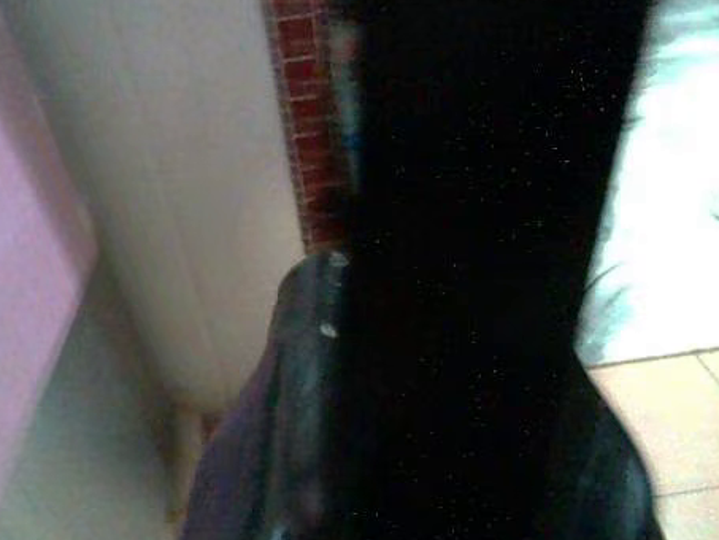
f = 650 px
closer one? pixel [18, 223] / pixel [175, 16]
Pixel [18, 223]
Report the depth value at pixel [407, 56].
2.0 in
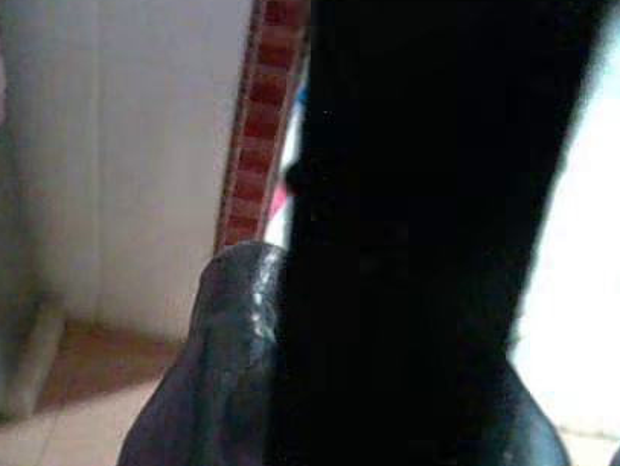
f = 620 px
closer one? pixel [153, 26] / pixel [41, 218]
Pixel [153, 26]
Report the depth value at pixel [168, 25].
29.4 in
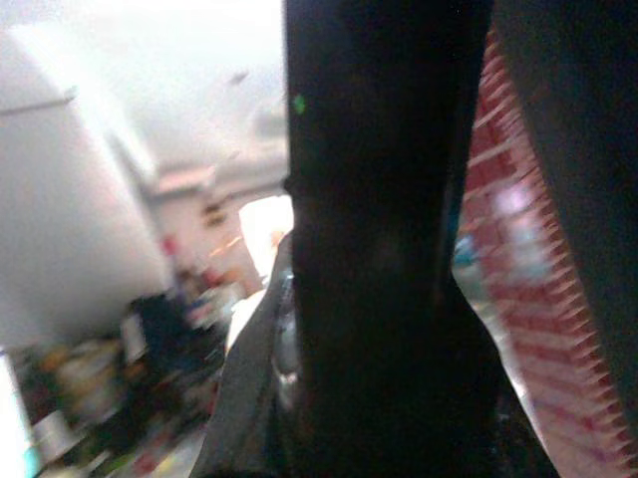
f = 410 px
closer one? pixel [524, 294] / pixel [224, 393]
Pixel [224, 393]
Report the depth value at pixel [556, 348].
22.8 in
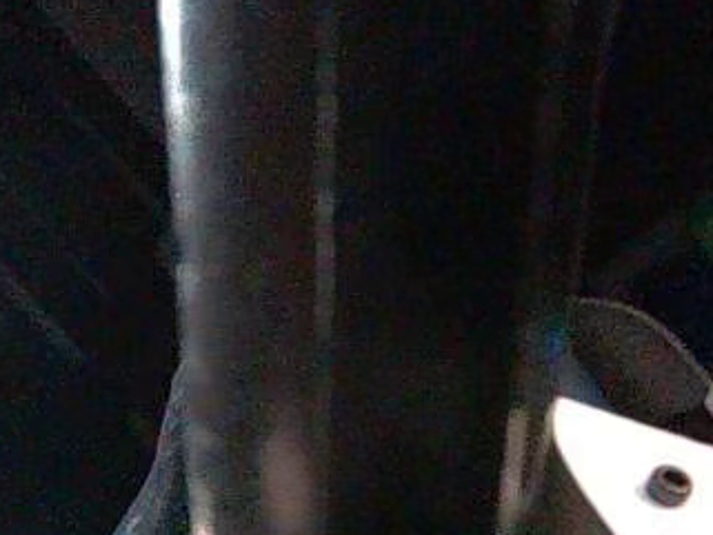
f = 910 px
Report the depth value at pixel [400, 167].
2.0 in
